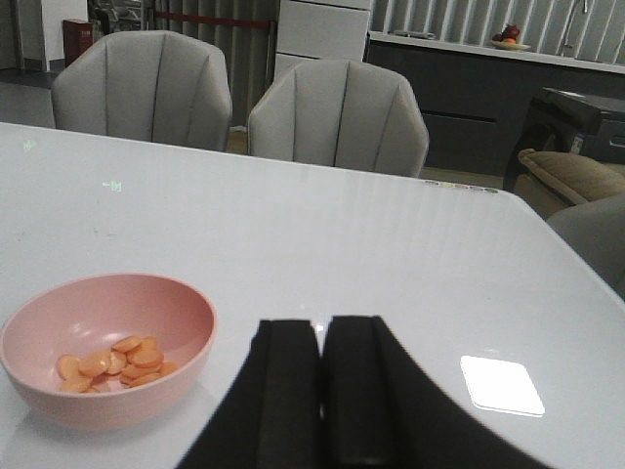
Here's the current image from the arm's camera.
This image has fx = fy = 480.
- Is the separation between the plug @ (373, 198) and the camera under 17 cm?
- Plug not visible.
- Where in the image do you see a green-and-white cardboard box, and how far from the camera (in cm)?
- Not in view.
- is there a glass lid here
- No.
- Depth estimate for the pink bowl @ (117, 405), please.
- 27.7 cm.
